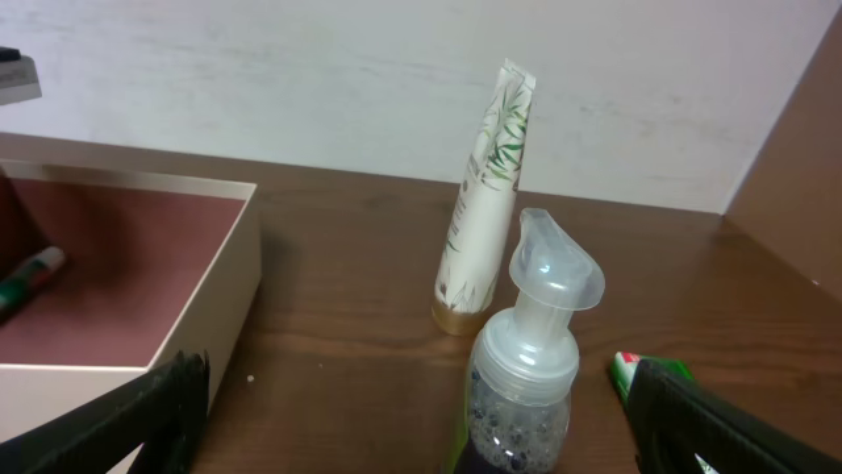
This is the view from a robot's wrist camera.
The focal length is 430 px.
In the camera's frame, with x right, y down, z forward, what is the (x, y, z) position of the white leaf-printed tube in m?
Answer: 0.039, 0.026, 0.321
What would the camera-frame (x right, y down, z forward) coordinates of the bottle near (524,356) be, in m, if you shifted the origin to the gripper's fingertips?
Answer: 0.042, 0.012, 0.071
